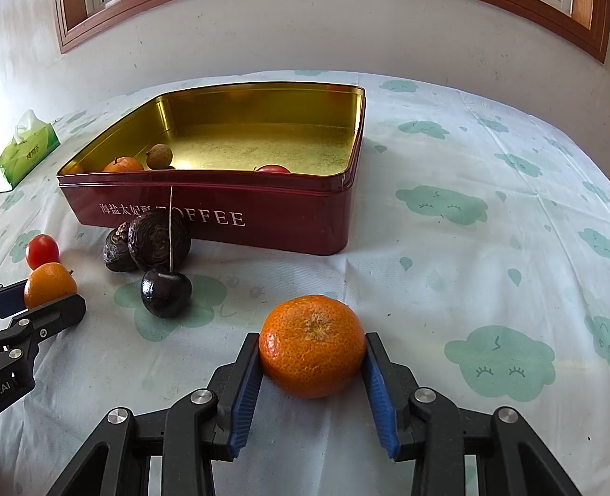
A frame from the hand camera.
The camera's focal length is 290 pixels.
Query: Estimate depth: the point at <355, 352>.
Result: Looking through the camera, the point at <355, 352> is about 9.8 centimeters away.
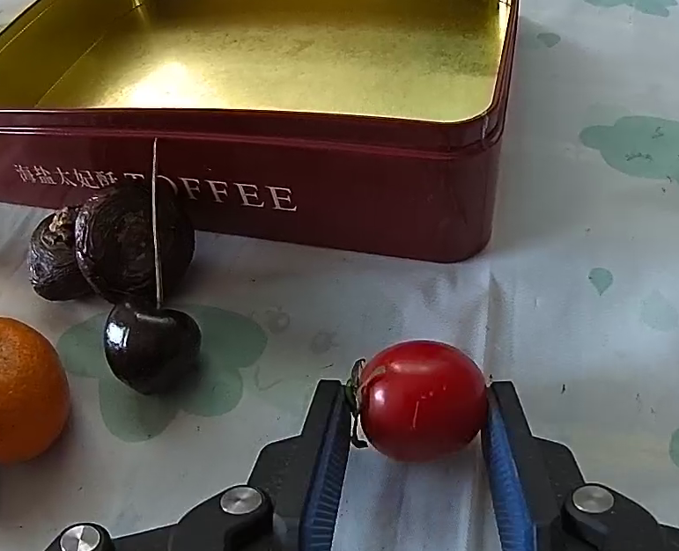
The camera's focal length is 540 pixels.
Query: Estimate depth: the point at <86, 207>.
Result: Looking through the camera, the point at <86, 207> is about 14.9 centimeters away.
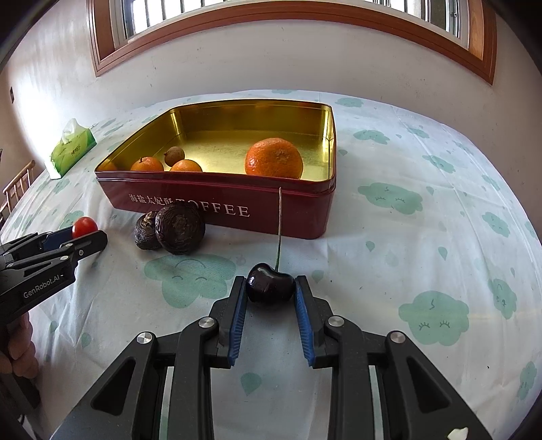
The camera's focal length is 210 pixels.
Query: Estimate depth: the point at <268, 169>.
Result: Looking through the camera, the point at <268, 169> is about 13.2 centimeters away.
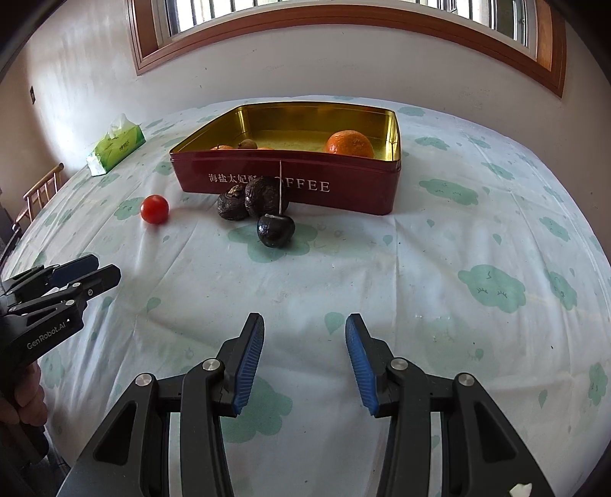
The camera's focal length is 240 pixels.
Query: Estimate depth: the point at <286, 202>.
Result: Looking through the camera, the point at <286, 202> is about 19.0 centimeters away.
